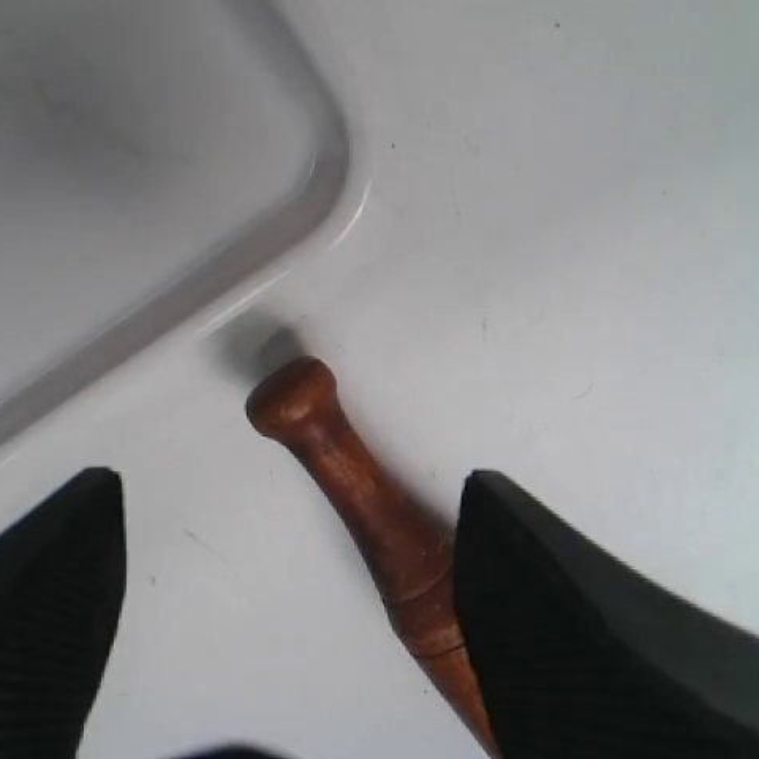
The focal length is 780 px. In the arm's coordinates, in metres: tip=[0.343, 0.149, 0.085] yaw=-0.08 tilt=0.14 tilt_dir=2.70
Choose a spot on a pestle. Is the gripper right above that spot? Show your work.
Pestle: pixel (361, 489)
Going straight down, the gripper lands at: (326, 386)
Error right in the picture ≈ 0.011 m
Error up in the picture ≈ -0.025 m
Picture right, in the arm's axes = (cos(yaw), sin(yaw)) = (cos(-0.08), sin(-0.08)) = (0.997, -0.080)
Picture up, in the arm's axes = (-sin(yaw), cos(yaw)) = (0.080, 0.997)
Move = error right · picture right + error up · picture up = 0.011 · (0.997, -0.080) + (-0.025) · (0.080, 0.997) = (0.009, -0.026) m
Goal = tip + move = (0.343, 0.149) + (0.009, -0.026) = (0.352, 0.123) m
Distance to move = √(0.009² + (-0.026)²) = 0.028 m
Lined up (within 0.02 m)? 0.028 ≥ 0.02, so no
